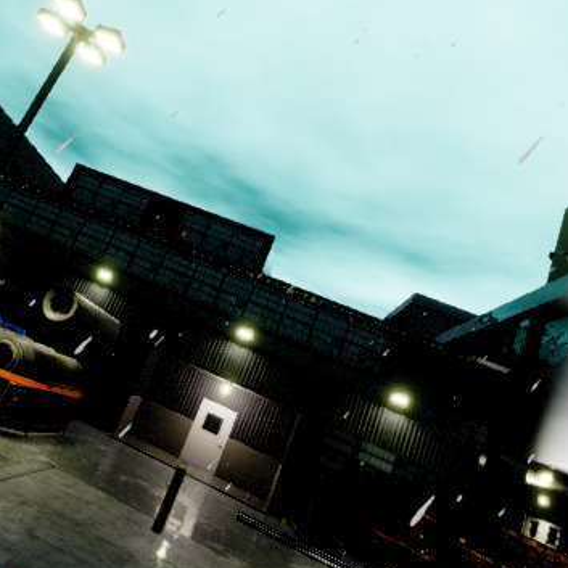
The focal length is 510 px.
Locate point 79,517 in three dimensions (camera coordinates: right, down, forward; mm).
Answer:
(-3422, 3804, 8530)

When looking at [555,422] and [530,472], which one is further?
[530,472]

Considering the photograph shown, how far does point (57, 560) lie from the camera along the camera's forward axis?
661 centimetres

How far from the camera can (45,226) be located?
20.9 metres

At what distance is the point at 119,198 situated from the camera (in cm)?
2449

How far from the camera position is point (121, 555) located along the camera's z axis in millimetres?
7877

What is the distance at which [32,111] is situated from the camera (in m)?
11.7

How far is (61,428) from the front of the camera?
1438 centimetres

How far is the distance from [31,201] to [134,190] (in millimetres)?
5122

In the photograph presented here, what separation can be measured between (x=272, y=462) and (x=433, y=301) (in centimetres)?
2406

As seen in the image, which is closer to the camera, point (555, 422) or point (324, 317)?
point (555, 422)

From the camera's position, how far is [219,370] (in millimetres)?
19740

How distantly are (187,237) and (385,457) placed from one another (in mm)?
12405

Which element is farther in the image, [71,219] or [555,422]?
[71,219]

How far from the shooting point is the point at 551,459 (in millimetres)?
17856

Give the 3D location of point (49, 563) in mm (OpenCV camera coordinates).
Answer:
(-2947, 3432, 6408)

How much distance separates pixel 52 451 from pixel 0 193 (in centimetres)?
1372

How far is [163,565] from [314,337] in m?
12.6

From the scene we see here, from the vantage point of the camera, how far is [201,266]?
20.8 metres

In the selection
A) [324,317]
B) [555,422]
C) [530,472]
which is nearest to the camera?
[555,422]

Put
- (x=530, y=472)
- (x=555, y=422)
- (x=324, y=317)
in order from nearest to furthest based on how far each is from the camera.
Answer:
(x=555, y=422)
(x=324, y=317)
(x=530, y=472)

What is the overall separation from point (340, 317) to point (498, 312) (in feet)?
23.6

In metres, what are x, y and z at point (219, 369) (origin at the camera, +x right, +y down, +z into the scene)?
(-2.58, 3.12, 19.75)
